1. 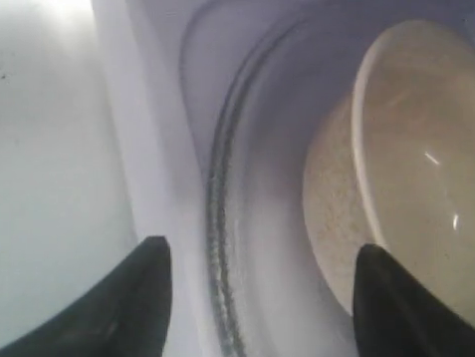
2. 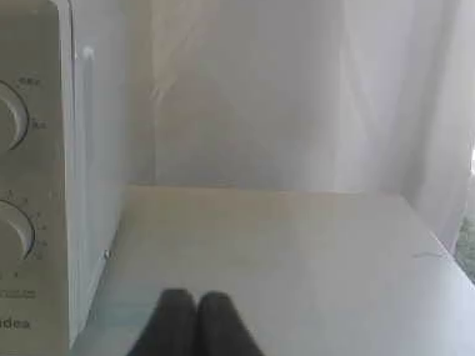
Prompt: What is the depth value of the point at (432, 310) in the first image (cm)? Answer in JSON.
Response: {"estimate_cm": 8.8}

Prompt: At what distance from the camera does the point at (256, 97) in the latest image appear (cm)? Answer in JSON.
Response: {"estimate_cm": 68.3}

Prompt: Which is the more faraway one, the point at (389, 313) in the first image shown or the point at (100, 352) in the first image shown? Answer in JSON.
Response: {"estimate": "point at (389, 313) in the first image shown"}

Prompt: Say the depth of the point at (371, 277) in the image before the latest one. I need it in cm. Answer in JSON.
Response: {"estimate_cm": 10.5}

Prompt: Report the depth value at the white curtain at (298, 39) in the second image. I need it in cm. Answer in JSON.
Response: {"estimate_cm": 66.2}

